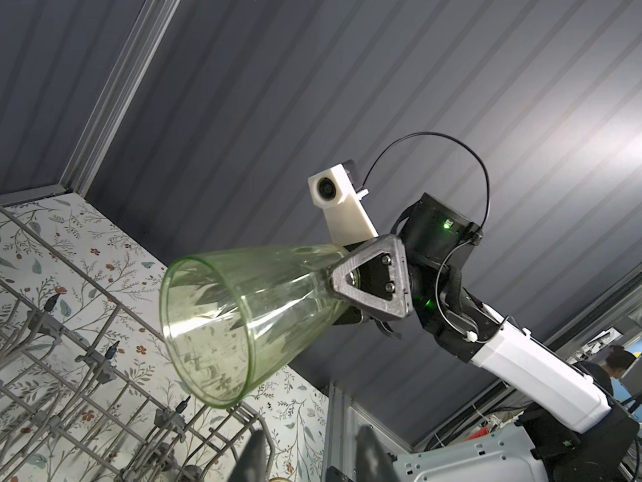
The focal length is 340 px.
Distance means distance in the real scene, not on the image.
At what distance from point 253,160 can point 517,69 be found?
504 millimetres

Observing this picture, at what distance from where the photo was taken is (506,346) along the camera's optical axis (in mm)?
377

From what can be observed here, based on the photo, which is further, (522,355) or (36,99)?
(36,99)

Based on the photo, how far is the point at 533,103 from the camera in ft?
2.042

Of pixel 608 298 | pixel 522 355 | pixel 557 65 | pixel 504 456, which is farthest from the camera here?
pixel 608 298

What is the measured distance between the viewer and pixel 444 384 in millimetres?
806

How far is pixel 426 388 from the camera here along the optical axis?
81.5cm

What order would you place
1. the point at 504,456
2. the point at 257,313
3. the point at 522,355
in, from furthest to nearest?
1. the point at 504,456
2. the point at 522,355
3. the point at 257,313

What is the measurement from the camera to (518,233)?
0.688 meters

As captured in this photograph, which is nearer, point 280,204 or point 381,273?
point 381,273

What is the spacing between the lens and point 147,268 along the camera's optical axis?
2.238 ft

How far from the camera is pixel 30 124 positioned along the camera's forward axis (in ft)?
1.783

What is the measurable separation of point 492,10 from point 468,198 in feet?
0.978

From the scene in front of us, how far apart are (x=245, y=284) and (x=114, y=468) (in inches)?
13.44

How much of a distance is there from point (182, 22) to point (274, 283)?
2.091 feet

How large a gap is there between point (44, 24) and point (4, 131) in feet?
0.552

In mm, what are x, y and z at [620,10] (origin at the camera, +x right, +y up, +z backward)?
(486, 350, -576)

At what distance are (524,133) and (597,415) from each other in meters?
0.447

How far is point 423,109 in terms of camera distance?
0.639 m

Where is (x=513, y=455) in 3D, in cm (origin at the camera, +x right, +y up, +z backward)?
(25.2, -26.6, -44.2)

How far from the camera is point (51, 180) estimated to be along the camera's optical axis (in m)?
0.672

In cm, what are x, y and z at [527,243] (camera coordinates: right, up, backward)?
(41.4, -0.5, -69.2)

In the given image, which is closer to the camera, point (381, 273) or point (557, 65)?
point (381, 273)
